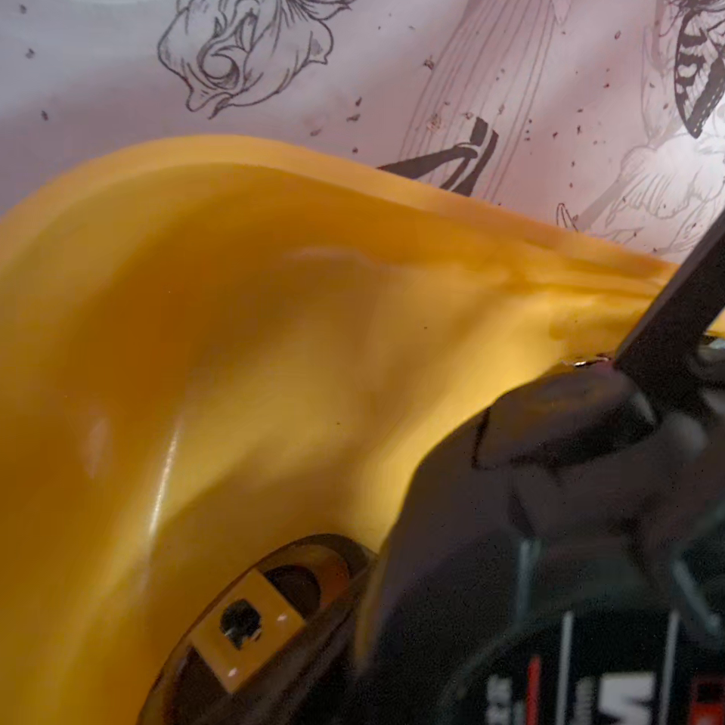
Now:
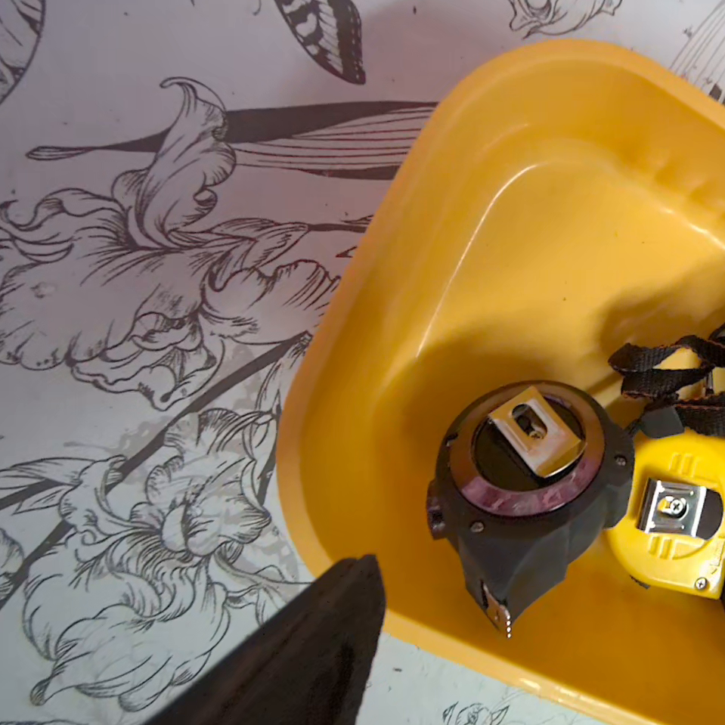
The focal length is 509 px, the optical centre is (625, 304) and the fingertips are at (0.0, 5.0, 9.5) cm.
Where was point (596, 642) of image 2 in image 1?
out of view
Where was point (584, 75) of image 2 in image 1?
[206, 177]
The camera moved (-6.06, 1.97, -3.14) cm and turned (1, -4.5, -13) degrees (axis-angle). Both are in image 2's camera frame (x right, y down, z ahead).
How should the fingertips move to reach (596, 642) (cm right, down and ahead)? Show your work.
In image 1: out of view, so can't triangulate
Depth ≈ 17.0 cm
Right of the camera ≈ -1.0 cm
Down from the camera ≈ 10.6 cm
From the fingertips = (right, down, depth) − fingertips = (-1.0, 10.6, 17.0) − (0.0, 5.0, 9.5) = (-1.0, 5.6, 7.5) cm
Would the fingertips close on that exact spot? no
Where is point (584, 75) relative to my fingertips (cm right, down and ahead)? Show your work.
In image 1: (206, 177)
Lens distortion: small
With the camera's turn undone = (206, 177) rotated by (-1, 4.5, 13) degrees = (306, 112)
Disparity in x = 306 − 584 = -278 px
Pixels from centre = 306 − 625 = -319 px
Depth = (focal length × move right − pixels from centre × move ahead) ÷ disparity = (509 × (-6.06) − (-319) × (-3.14)) ÷ (-278) = (-3084.54 − 1001.66) ÷ (-278) = -4086.2 ÷ (-278) = 14.7 cm
Right of the camera ≈ -1.2 cm
Down from the camera ≈ -6.2 cm
From the fingertips = (right, down, depth) − fingertips = (-1.2, -6.2, 14.7) − (0.0, 5.0, 9.5) = (-1.2, -11.2, 5.2) cm
Would the fingertips close on that exact spot? no
